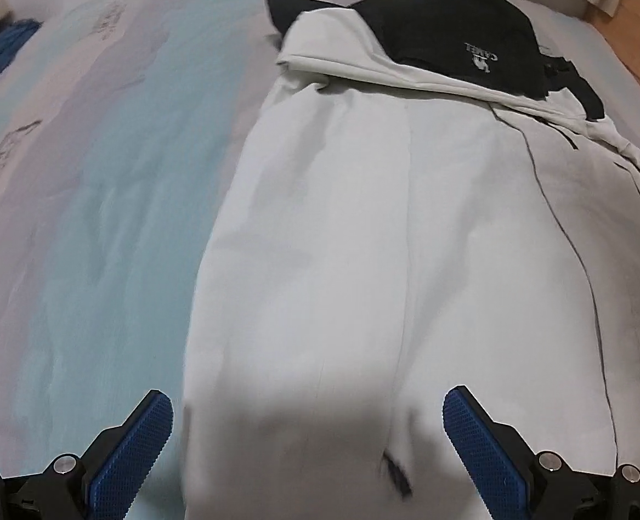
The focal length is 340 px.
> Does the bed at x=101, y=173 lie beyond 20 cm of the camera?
yes
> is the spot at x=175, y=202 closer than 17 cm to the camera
no
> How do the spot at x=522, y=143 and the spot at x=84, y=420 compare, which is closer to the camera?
the spot at x=84, y=420
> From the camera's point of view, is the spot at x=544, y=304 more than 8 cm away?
yes
